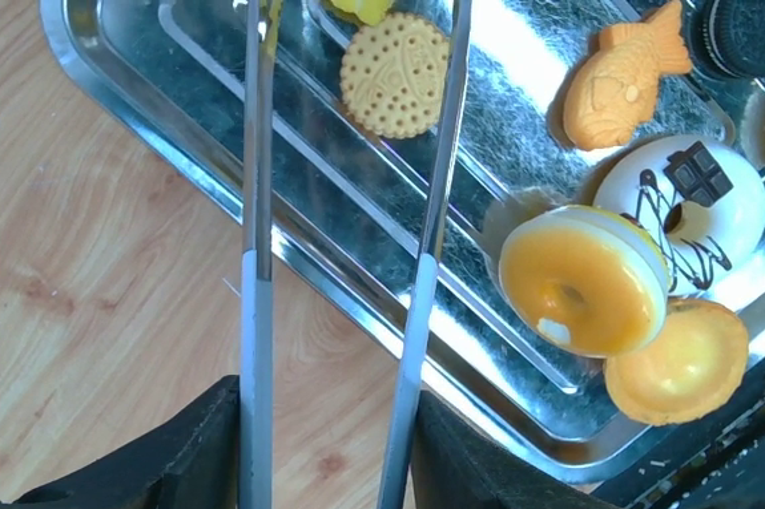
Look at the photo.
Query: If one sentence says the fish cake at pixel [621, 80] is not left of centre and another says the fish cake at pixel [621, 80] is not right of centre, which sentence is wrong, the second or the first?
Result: the second
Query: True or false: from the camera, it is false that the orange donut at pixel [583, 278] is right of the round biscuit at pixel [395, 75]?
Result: false
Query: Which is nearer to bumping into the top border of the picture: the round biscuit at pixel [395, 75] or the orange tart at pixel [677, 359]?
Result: the round biscuit
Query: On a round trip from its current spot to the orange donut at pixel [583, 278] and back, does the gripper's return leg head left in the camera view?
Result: yes
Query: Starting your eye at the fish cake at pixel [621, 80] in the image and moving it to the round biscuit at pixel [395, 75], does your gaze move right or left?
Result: left
